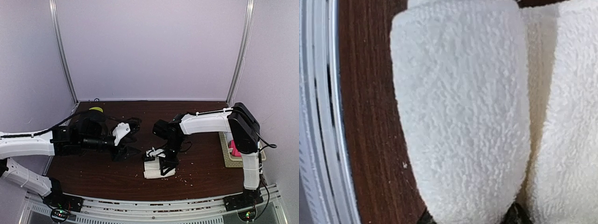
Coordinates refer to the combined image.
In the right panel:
To center the white towel near (459, 114) on the gripper's axis, what sideways and vertical motion is required?
left: 0.2 in; up: 1.9 in
